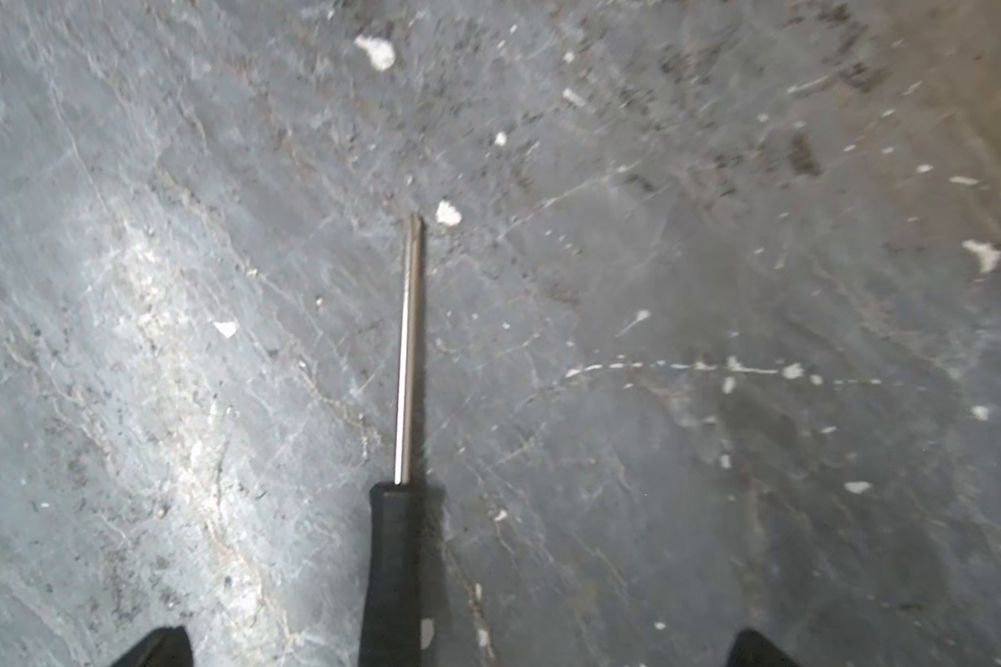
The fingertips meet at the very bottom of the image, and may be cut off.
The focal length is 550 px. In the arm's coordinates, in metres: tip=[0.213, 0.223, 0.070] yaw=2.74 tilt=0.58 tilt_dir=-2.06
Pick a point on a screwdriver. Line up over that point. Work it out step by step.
Screwdriver: pixel (391, 607)
Where the gripper would land: (449, 550)
Offset right in the picture ≈ -0.016 m
Offset up in the picture ≈ -0.009 m
Picture right, in the arm's axes = (cos(yaw), sin(yaw)) = (cos(2.74), sin(2.74)) = (-0.920, 0.391)
Picture up, in the arm's axes = (-sin(yaw), cos(yaw)) = (-0.391, -0.920)
Move = offset right × picture right + offset up × picture up = -0.016 × (-0.920, 0.391) + (-0.009) × (-0.391, -0.920) = (0.018, 0.002) m
Target = tip + move = (0.213, 0.223) + (0.018, 0.002) = (0.231, 0.225) m
Distance to move = √(0.018² + 0.002²) = 0.018 m
Already lined up (within 0.02 m)? 0.018 < 0.02, so yes
